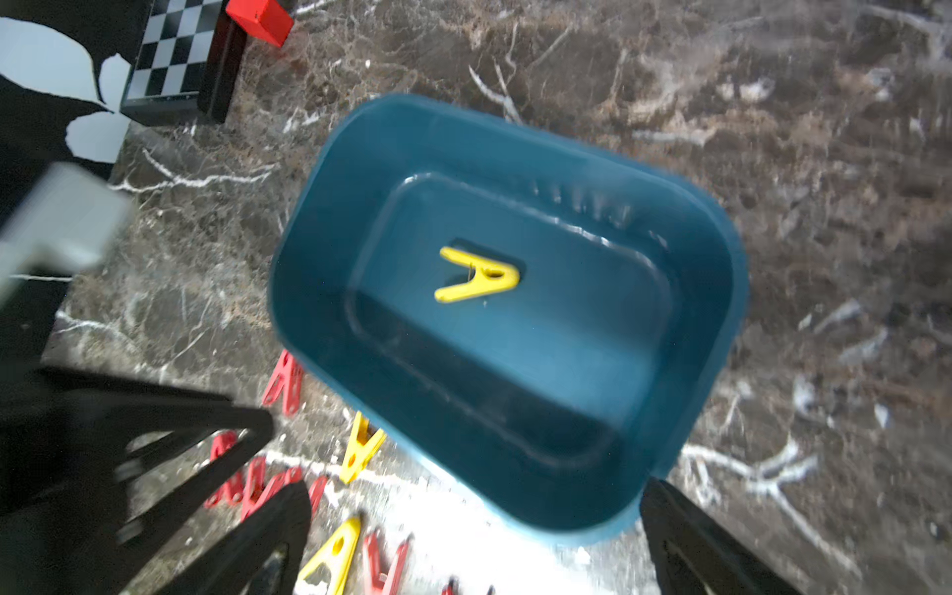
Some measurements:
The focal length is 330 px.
Q: To shift the view from the red block located at (259,21) toward the yellow clothespin located at (494,275), should the camera pan right or left?
A: right
Q: Seen from the camera, to align the gripper with the red clothespin located at (285,377), should I move the gripper left or right?
A: left
Q: Which way should a wrist camera swing, left or right, to re-center its view from the yellow clothespin located at (494,275) to the red clothespin located at (285,377)?
A: left
Q: If y counts upward from the bottom of the image, does min(y of the yellow clothespin located at (494,275), y of the red clothespin located at (285,377)) equal the y of the yellow clothespin located at (494,275)?
A: no
